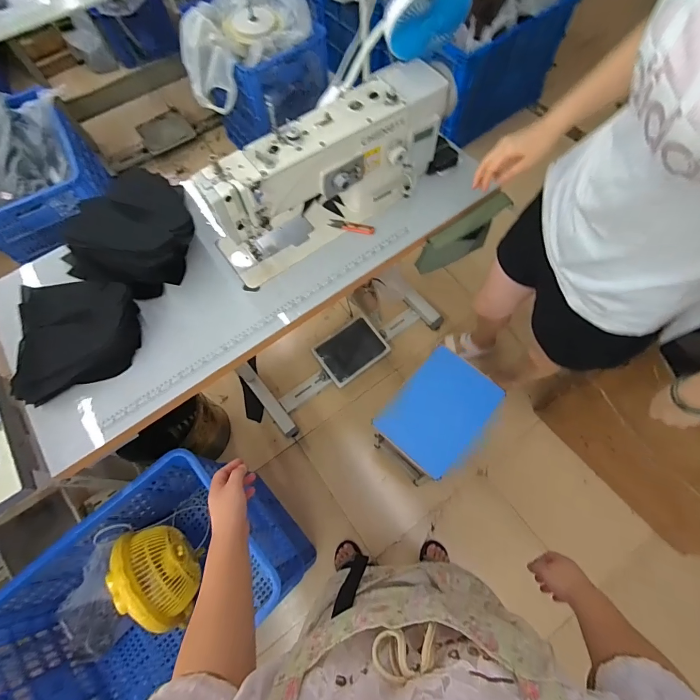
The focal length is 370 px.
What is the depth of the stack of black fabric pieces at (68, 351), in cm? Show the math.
Opposite edges: (18, 346), (141, 345)
True size ~ 26.3 cm
Size in pixels = sqrt((141 - 18)**2 + (346 - 345)**2) = 123 px
Depth = focal length * true size / size in pixels = 370 * 26.3 / 123 = 79.1 cm
